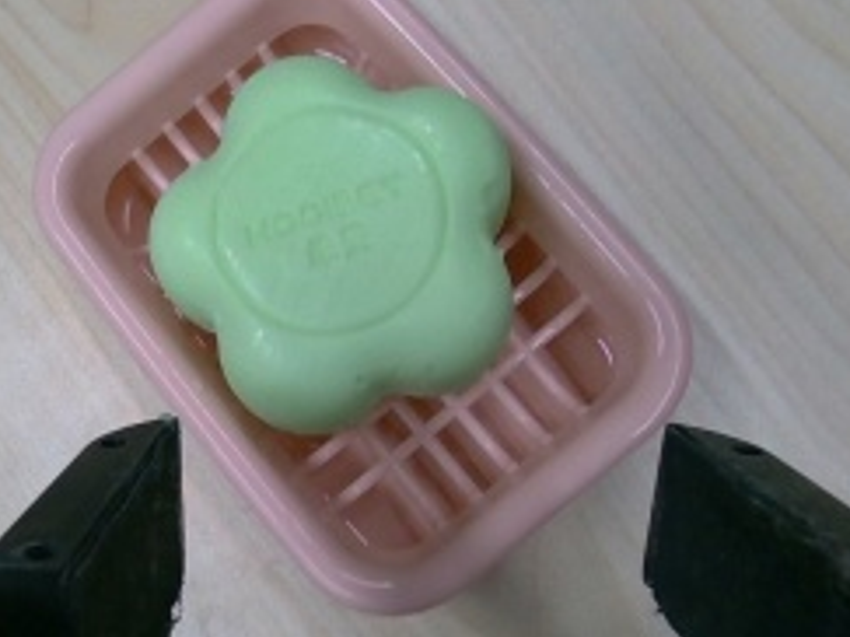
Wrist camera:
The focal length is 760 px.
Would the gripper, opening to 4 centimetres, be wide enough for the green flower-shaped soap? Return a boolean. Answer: false
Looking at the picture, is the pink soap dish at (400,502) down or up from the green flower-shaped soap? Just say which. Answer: down
